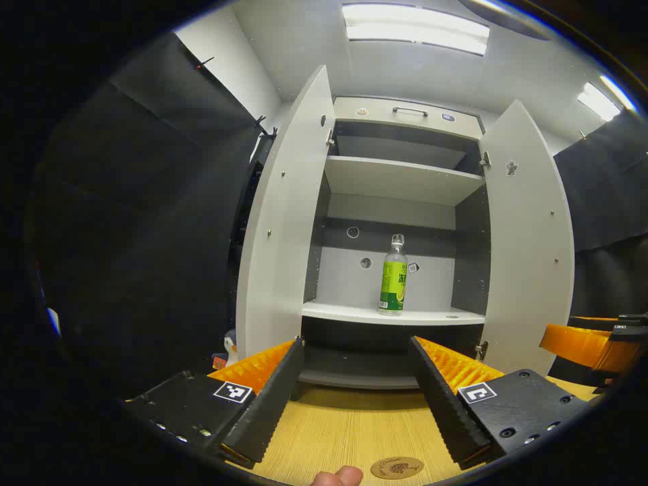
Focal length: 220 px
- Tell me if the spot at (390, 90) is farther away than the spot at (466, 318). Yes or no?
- yes
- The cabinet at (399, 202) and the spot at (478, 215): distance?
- approx. 11.4in
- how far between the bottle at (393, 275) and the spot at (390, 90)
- approx. 80.4in
